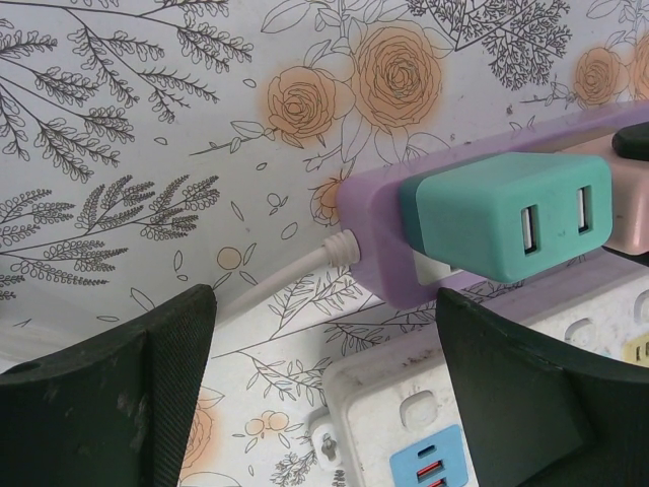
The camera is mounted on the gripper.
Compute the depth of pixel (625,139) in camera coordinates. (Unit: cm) Roughly 11.4 cm.
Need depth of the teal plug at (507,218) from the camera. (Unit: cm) Roughly 9.5 cm.
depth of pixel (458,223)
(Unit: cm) 10.7 cm, roughly.
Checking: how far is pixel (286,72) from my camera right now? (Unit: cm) 14.7 cm or so.
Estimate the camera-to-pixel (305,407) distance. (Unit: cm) Somewhere near 17.8 cm.
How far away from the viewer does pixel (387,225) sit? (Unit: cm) 13.8 cm.
